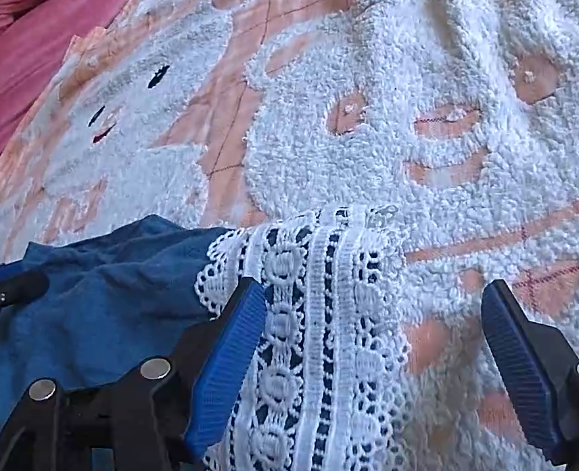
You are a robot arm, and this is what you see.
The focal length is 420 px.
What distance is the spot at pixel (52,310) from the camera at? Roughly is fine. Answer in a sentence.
It's 7 inches away.
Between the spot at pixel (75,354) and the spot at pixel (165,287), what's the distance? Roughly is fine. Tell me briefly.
Approximately 3 inches.
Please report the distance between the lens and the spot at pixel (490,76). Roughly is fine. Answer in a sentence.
The spot at pixel (490,76) sits about 6 inches away.
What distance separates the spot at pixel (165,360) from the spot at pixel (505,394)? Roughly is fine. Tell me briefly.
Roughly 4 inches.
